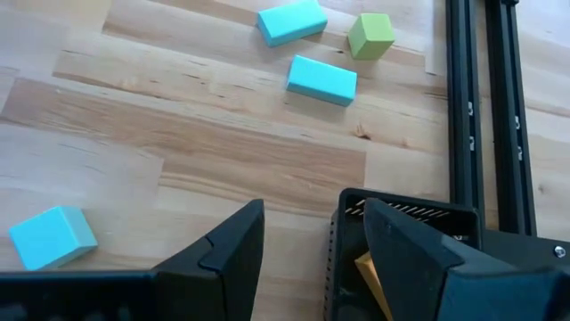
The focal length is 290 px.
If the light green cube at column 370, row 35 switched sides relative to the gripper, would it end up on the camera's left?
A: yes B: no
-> A
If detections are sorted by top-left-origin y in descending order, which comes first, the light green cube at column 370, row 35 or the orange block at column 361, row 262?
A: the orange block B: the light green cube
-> A
